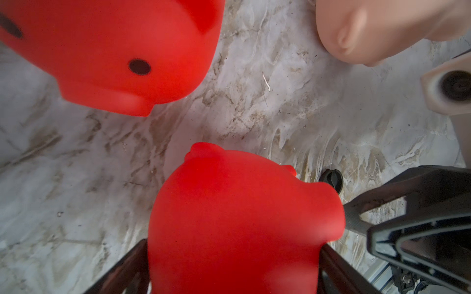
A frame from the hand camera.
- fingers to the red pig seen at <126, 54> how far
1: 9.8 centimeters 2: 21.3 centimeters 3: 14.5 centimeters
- 1
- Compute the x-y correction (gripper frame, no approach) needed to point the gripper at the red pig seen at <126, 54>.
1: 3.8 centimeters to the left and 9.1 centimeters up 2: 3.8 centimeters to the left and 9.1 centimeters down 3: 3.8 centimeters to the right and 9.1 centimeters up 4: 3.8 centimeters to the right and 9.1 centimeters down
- 1
